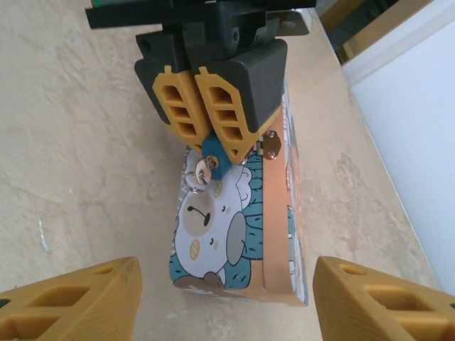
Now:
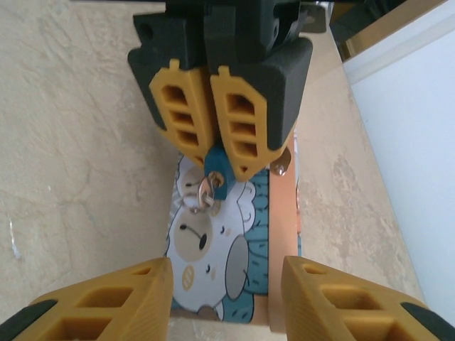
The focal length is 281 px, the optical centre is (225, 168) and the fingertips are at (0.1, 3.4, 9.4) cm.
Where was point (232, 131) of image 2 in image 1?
[220, 119]
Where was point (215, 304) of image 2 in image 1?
[218, 270]
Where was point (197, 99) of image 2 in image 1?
[189, 94]
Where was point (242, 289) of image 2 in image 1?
[240, 256]
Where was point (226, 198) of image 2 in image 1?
[223, 179]
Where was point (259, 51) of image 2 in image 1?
[224, 51]
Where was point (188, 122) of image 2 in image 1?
[185, 115]
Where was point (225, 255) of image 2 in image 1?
[226, 229]
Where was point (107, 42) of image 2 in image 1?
[115, 62]
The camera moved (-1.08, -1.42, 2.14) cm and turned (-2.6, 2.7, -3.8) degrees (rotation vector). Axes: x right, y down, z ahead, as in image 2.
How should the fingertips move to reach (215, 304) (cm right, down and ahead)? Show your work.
Match in image 1: (218, 270)
Lens distortion: small
Corrected for the turn = (218, 270) rotated by (2.6, -2.7, 3.8) degrees = (199, 255)
Shift in y = 255 − 304 = -49 px
Pixels from centre = 255 − 168 = 87 px
Depth = (focal length × move down − pixels from centre × move ahead) / shift = (281 × (-1.42) − 87 × 2.14) / (-49) = (-399.02 − 186.18) / (-49) = -585.2 / (-49) = 11.9 cm
Right of the camera = (x − centre x) × depth / focal length = (215 − 225) × 11.9 / 281 = -0.4 cm
Down from the camera = (y − centre y) × depth / focal length = (304 − 168) × 11.9 / 281 = 5.8 cm
From the fingertips = (right, down, depth) − fingertips = (-0.4, 5.8, 11.9) − (0.1, 3.4, 9.4) = (-0.5, 2.4, 2.5) cm
Between the fingers? no
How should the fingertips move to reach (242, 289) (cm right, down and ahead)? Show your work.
Match in image 1: (240, 256)
Lens distortion: small
Corrected for the turn = (240, 256) rotated by (2.6, -2.7, 3.8) degrees = (221, 242)
Shift in y = 242 − 289 = -47 px
Pixels from centre = 242 − 168 = 74 px
Depth = (focal length × move down − pixels from centre × move ahead) / shift = (281 × (-1.42) − 74 × 2.14) / (-47) = (-399.02 − 158.36) / (-47) = -557.38 / (-47) = 11.9 cm
Right of the camera = (x − centre x) × depth / focal length = (242 − 225) × 11.9 / 281 = 0.7 cm
Down from the camera = (y − centre y) × depth / focal length = (289 − 168) × 11.9 / 281 = 5.1 cm
From the fingertips = (right, down, depth) − fingertips = (0.7, 5.1, 11.9) − (0.1, 3.4, 9.4) = (0.6, 1.7, 2.5) cm
Between the fingers? no
